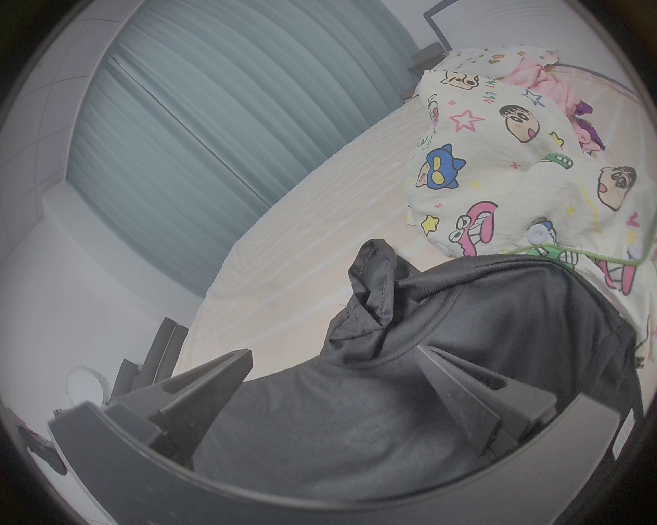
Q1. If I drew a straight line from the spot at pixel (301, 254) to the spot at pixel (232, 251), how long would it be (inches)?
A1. About 36.6in, straight-line.

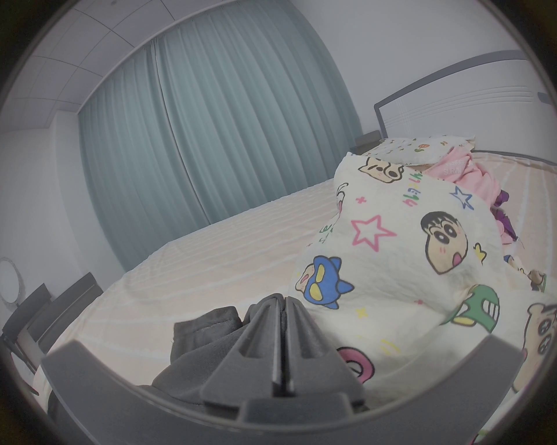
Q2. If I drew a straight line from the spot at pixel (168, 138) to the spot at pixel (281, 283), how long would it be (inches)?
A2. About 64.6in, straight-line.

